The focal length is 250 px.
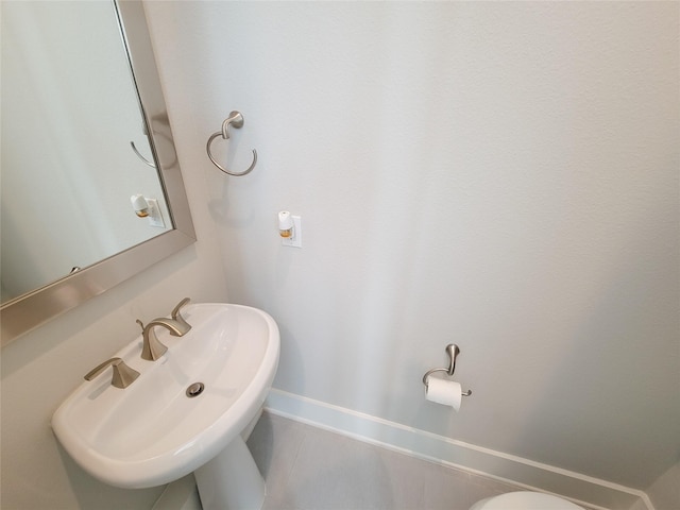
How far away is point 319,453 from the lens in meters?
1.18

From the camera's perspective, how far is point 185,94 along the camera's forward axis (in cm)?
76

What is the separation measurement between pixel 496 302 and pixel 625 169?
431mm

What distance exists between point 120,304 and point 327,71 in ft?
2.71

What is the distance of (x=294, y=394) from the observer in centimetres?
126

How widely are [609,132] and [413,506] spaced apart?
1406 millimetres

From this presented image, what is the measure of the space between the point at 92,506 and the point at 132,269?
0.65 meters

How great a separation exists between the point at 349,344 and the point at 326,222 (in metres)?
0.52

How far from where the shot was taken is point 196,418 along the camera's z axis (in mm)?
666

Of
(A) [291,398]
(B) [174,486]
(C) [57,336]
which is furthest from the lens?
(A) [291,398]

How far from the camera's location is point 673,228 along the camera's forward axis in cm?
59

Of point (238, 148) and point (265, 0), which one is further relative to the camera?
point (238, 148)

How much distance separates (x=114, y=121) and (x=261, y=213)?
1.44ft

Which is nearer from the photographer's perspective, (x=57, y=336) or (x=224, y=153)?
(x=57, y=336)

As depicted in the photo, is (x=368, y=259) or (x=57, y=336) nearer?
(x=57, y=336)

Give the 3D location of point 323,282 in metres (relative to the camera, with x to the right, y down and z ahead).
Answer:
(-0.06, 0.10, 0.93)

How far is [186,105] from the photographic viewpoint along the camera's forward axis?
2.53ft

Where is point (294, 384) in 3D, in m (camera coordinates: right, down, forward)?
(-0.22, 0.64, 1.23)

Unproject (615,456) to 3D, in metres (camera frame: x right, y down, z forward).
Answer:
(0.99, 0.73, 0.90)

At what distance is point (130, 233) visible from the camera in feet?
2.27

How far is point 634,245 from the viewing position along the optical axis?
0.62 metres

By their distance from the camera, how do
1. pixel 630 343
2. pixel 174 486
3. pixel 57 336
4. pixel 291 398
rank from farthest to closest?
1. pixel 291 398
2. pixel 174 486
3. pixel 630 343
4. pixel 57 336

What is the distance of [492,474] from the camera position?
1090 millimetres
